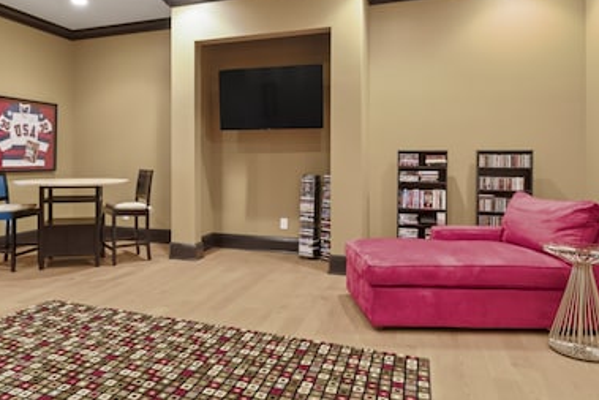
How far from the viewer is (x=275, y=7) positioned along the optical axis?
15.3 ft

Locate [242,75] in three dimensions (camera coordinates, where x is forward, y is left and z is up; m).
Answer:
(5.39, 0.71, 1.53)

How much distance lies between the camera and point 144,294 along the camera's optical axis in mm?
3766

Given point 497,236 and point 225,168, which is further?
point 225,168

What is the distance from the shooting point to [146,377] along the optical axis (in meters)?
2.34

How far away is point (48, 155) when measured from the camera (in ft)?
19.0

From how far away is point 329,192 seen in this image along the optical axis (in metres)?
5.09

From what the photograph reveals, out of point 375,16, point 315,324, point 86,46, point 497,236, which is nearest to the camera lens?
point 315,324

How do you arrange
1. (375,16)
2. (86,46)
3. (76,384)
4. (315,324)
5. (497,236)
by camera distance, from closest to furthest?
(76,384), (315,324), (497,236), (375,16), (86,46)

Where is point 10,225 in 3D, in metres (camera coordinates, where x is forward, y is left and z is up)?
(5.24, 3.57, -0.31)

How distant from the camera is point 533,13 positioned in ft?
15.7

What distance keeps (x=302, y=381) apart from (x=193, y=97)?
141 inches

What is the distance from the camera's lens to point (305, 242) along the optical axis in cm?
532

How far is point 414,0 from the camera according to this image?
5.04 metres

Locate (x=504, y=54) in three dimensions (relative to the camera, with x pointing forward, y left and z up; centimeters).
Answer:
(488, -209, 153)

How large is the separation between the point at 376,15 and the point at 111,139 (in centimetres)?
389

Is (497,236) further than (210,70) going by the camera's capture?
No

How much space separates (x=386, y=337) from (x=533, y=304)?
979 millimetres

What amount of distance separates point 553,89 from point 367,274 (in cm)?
309

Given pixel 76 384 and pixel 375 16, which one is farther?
pixel 375 16

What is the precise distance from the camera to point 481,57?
16.2ft

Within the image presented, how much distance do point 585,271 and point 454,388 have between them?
118cm

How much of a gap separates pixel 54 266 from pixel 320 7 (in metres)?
3.90
